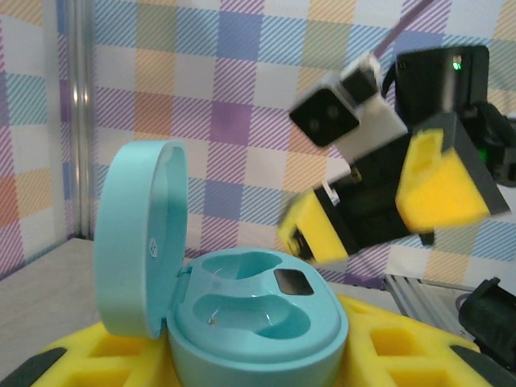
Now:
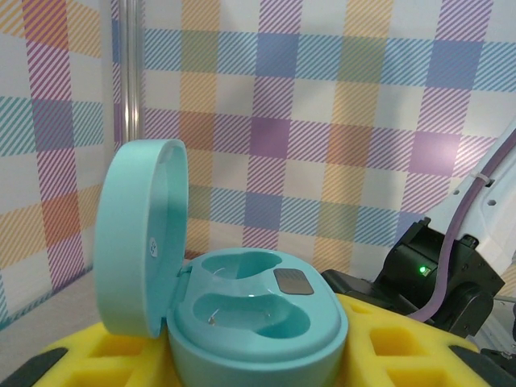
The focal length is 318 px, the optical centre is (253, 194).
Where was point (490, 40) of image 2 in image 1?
[450, 33]
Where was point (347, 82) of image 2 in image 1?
[310, 68]
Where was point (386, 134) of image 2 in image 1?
hidden
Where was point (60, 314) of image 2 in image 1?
out of view
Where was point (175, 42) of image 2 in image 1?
[130, 15]
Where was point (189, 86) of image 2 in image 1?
[145, 65]
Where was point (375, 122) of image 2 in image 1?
hidden
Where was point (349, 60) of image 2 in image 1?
[313, 46]
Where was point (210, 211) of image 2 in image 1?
hidden
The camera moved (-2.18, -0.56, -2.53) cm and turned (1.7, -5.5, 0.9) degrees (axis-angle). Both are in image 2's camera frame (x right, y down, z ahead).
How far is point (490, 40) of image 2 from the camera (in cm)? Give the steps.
Same point in image 1: (450, 33)
Lens distortion: small
Without the rotation = (450, 33) rotated by (-1.7, 5.5, -0.9) degrees = (489, 31)
Disparity in y = 31 - 40 = -9 px, too small to triangulate
Depth ≈ 59.8 cm
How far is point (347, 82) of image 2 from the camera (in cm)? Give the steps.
Same point in image 1: (310, 68)
Lens distortion: small
Without the rotation = (310, 68) rotated by (-1.7, 5.5, -0.9) degrees = (339, 75)
Disparity in x = 339 - 347 = -8 px, too small to triangulate
Depth ≈ 66.5 cm
